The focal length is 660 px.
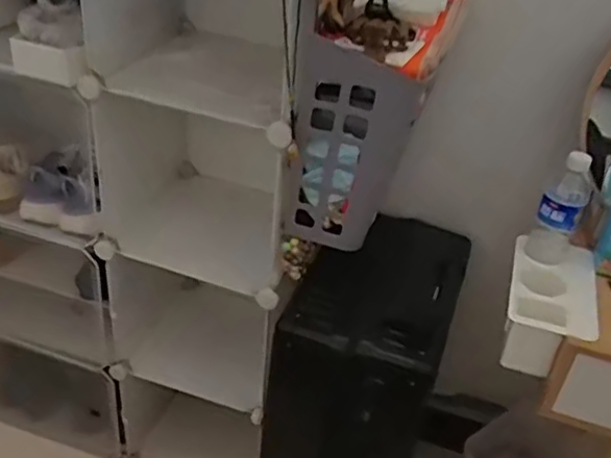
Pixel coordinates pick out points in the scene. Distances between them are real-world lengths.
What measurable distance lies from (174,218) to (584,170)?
0.857m

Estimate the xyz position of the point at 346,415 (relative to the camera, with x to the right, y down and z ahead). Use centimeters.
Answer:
(6.8, 30.8, 107.9)

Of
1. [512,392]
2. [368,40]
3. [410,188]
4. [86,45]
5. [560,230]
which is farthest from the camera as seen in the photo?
[512,392]

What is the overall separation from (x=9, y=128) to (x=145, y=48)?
372 mm

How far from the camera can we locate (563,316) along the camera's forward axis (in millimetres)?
947

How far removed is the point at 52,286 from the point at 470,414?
992 mm

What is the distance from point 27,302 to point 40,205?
0.225 m

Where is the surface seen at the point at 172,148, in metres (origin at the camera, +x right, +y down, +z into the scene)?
(-0.274, -0.167, 1.351)

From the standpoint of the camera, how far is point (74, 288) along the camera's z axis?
1.249m

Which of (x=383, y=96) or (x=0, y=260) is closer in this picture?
(x=383, y=96)

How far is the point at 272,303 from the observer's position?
43.78 inches

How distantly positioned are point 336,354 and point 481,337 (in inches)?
22.68

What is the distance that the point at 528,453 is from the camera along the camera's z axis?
1.318m

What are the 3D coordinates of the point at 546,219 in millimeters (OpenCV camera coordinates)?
(380, -16, 1031)

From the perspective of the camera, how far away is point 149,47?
1.032 metres

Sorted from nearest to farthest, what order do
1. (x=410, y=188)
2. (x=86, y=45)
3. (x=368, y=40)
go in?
(x=368, y=40), (x=86, y=45), (x=410, y=188)

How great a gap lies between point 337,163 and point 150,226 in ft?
2.166

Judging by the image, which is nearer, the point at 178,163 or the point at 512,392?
the point at 178,163

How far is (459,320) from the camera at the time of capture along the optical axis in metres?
1.481

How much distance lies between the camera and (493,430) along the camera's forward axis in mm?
1388

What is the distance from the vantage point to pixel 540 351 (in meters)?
0.925

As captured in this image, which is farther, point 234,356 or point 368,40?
point 234,356

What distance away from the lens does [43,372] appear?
1.437m
